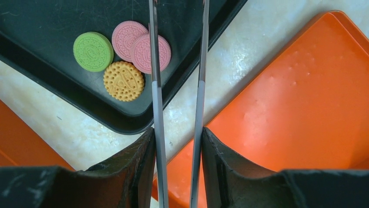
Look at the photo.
Which is nearer in depth, the surface at (x=46, y=143) or the black tray seen at (x=52, y=17)? Answer in a sentence.
Answer:
Comparing the surface at (x=46, y=143) with the black tray seen at (x=52, y=17), the nearer to the camera is the black tray seen at (x=52, y=17).
For this image, determine the depth of the surface at (x=165, y=62). Answer in a sentence.
Answer:
The surface at (x=165, y=62) lies at roughly 215 mm from the camera.
Find the depth of the surface at (x=1, y=111). Answer in a sentence.
Answer:
The surface at (x=1, y=111) appears at a camera distance of 243 mm.
How far does the surface at (x=77, y=32) lie from the point of view of this shot? Answer in a sentence.
Answer:
The camera sees the surface at (x=77, y=32) at a depth of 215 mm.
If I drew a straight line from the surface at (x=61, y=39) to the black tray seen at (x=52, y=17), how long would it be? Answer in a sentence.
Answer:
The direct distance between the surface at (x=61, y=39) and the black tray seen at (x=52, y=17) works out to 24 mm.
Is the surface at (x=88, y=83) more distant from the camera than 500 mm?
Answer:
Nope.
How far away from the viewer does the surface at (x=113, y=14) sit? Answer in a sentence.
Answer:
In camera coordinates, the surface at (x=113, y=14) has a depth of 207 mm.
I need to know if the surface at (x=61, y=39) is closer than 100 mm to the camera.
Answer:
Nope.
